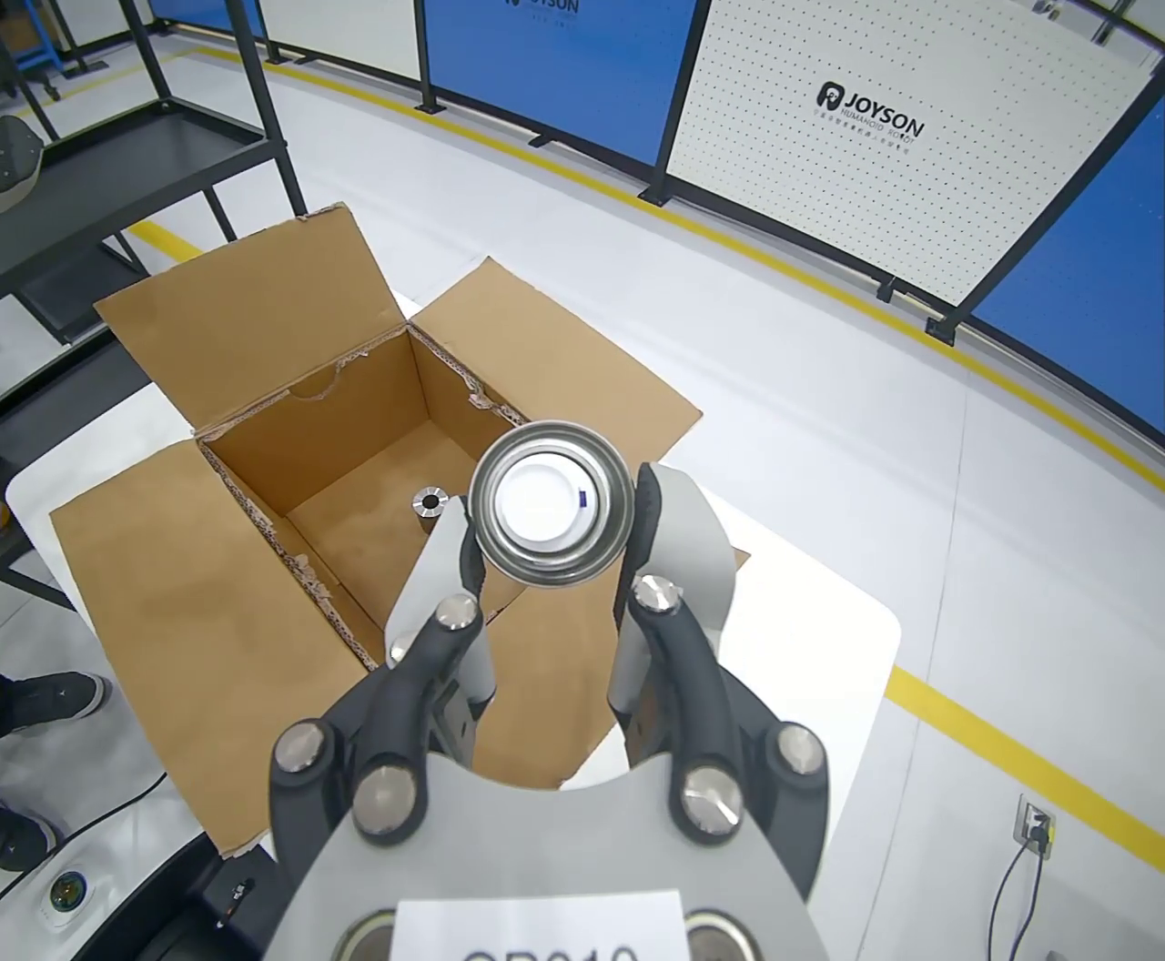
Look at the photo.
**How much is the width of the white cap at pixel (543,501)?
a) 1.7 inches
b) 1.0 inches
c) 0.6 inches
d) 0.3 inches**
b)

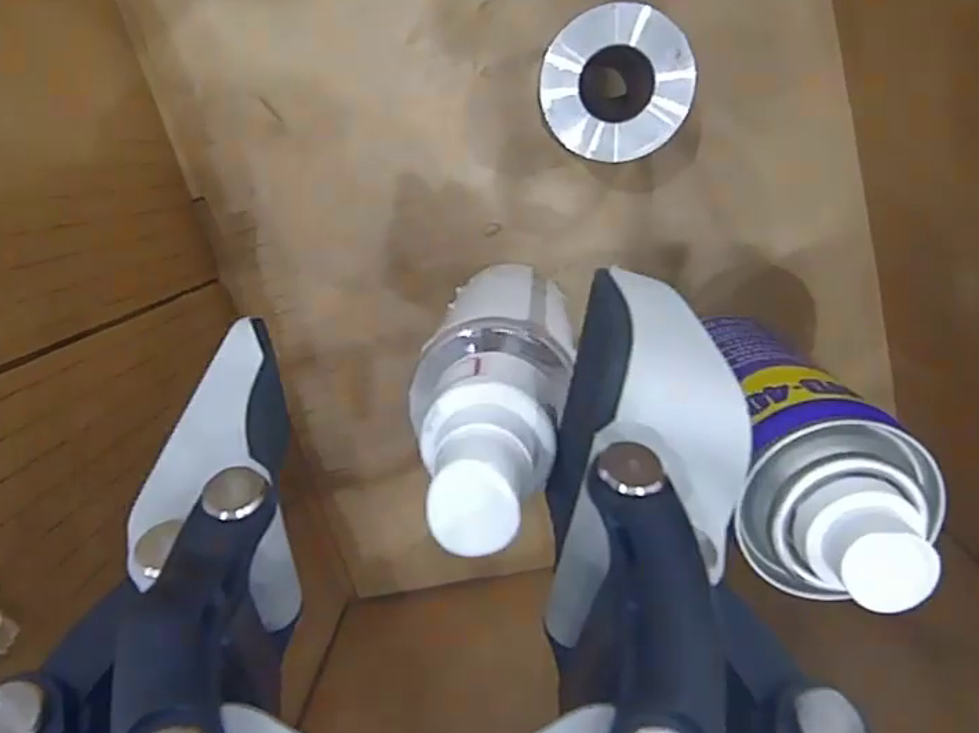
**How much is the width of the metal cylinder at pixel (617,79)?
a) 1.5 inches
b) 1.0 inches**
a)

